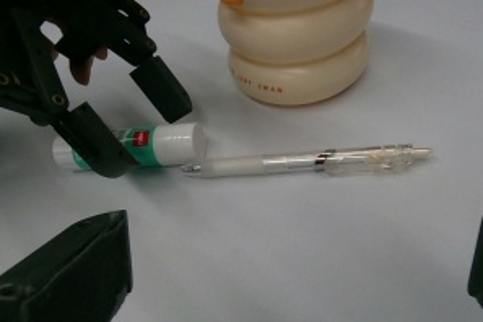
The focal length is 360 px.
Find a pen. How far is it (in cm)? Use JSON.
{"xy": [384, 158], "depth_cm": 19.8}
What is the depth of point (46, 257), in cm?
6.6
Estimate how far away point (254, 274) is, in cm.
17.3
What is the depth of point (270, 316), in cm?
15.8
